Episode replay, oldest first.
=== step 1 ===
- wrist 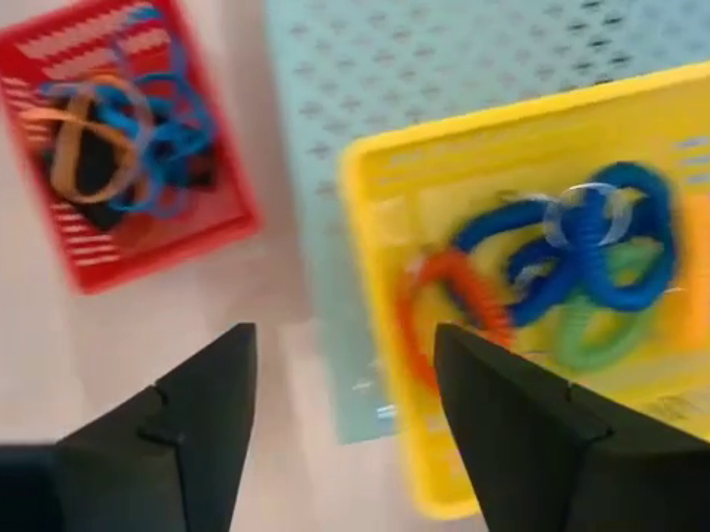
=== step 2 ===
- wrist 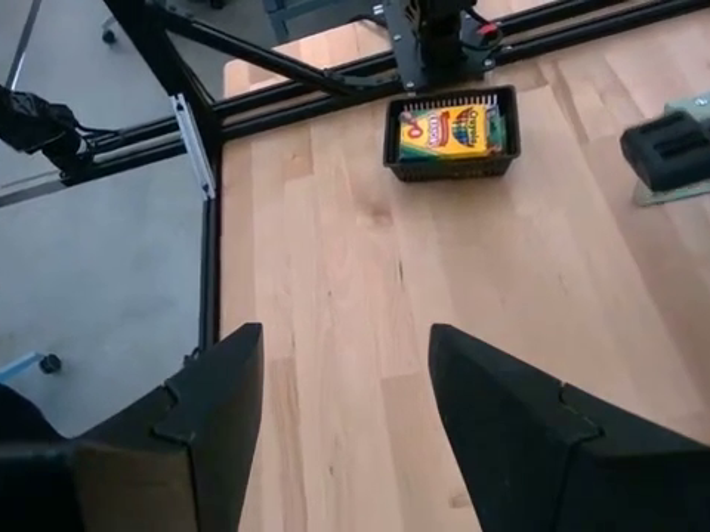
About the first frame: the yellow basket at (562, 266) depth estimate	19.2 centimeters
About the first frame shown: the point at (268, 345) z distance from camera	32.5 centimeters
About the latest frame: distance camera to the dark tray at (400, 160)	58.6 centimeters
